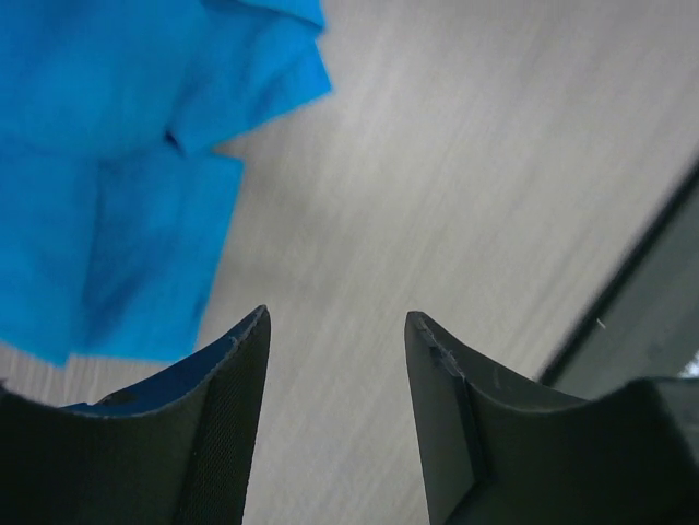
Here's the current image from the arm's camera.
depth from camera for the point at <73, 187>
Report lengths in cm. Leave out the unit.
15.6
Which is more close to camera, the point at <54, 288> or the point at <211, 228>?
point at <54, 288>
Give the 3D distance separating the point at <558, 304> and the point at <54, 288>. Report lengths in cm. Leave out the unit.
27.2
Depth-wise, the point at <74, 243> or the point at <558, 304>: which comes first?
point at <74, 243>
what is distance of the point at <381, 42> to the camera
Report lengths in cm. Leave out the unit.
18.6
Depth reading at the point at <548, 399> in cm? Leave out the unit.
7.2
